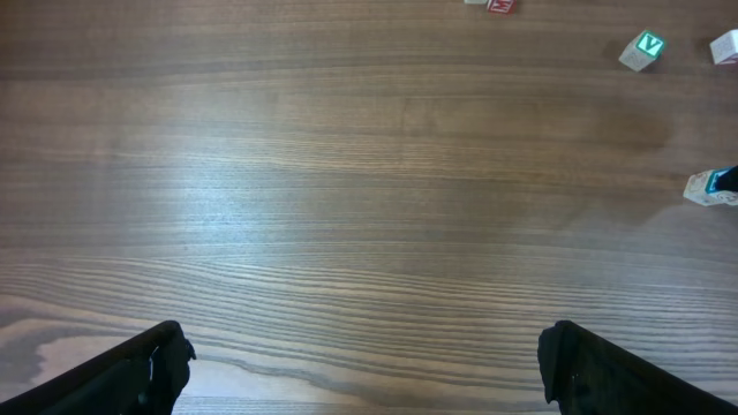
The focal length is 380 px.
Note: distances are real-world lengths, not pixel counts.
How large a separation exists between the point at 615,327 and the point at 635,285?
0.187ft

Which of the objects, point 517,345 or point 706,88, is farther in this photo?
point 706,88

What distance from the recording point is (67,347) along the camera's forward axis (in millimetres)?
445

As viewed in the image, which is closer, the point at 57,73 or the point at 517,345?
the point at 517,345

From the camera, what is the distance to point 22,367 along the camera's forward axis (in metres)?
0.443

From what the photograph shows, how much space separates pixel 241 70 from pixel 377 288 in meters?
0.335

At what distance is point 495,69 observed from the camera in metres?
0.488

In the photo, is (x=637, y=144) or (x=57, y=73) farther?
(x=57, y=73)

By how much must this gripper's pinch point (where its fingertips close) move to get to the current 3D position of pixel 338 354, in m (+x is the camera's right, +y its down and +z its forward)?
(-0.036, 0.136, 0.341)

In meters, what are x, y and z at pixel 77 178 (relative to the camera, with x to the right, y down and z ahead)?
(-0.377, -0.040, 0.478)

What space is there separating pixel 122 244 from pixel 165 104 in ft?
0.620

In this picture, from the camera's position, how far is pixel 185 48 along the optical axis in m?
0.503

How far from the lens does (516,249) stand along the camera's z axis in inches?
17.69

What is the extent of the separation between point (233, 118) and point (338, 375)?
0.345 m

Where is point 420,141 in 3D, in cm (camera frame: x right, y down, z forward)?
(6.3, -8.5, 47.4)

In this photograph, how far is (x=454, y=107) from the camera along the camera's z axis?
48.0cm

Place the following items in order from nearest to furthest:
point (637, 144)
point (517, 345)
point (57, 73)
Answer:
1. point (517, 345)
2. point (637, 144)
3. point (57, 73)

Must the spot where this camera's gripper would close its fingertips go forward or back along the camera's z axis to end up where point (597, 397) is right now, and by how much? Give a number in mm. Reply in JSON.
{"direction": "back", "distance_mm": 18}

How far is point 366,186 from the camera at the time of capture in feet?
1.530

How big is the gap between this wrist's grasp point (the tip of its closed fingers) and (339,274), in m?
0.360

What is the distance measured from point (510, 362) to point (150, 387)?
0.429 meters

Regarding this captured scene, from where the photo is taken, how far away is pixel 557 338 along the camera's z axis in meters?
0.091

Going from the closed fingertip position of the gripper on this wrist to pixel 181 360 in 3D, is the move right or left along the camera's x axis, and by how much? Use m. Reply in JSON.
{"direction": "left", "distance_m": 0.046}

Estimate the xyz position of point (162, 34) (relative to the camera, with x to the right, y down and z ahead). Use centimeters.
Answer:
(-28.5, -23.9, 50.7)

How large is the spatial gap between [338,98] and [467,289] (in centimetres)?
28.9

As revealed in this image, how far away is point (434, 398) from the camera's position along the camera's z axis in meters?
0.425

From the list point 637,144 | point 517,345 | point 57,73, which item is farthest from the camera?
point 57,73
